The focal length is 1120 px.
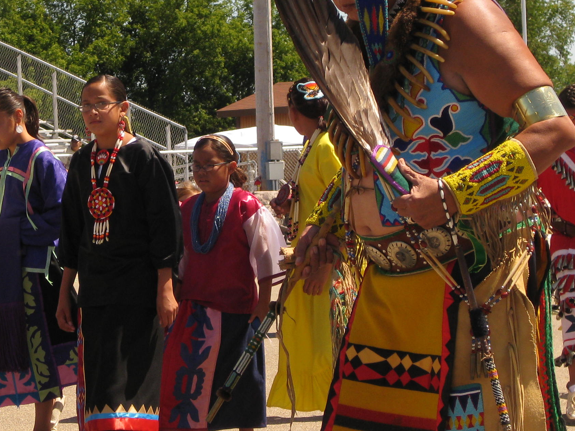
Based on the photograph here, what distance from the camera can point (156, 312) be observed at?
17.6 ft

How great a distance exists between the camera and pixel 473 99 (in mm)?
2777

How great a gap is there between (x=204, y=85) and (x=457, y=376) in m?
60.2

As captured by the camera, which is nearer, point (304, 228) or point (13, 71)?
point (304, 228)

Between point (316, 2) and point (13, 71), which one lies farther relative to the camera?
point (13, 71)

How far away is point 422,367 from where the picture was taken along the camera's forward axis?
283cm

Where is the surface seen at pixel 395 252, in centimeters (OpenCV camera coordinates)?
(27, 9, 286)

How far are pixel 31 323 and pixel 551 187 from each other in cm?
306

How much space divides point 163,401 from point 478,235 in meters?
3.46

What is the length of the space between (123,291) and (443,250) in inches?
109

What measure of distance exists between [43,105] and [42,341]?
668 inches

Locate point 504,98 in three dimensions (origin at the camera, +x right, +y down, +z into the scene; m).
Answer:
(0.51, -0.28, 2.67)

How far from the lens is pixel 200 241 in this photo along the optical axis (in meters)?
6.02

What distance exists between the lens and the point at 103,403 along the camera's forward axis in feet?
17.2

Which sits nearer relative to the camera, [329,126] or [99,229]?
[329,126]

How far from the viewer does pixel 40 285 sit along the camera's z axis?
19.3 ft

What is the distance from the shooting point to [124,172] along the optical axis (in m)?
5.36

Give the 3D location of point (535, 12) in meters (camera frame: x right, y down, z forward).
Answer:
(12.77, -10.50, 58.24)

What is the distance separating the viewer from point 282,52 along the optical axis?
204 ft

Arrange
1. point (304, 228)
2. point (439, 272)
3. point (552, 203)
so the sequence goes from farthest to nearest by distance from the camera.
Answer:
point (552, 203) → point (304, 228) → point (439, 272)

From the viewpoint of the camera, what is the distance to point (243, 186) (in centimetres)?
680

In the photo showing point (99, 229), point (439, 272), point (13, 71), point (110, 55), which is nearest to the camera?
point (439, 272)

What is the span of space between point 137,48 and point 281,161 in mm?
48854
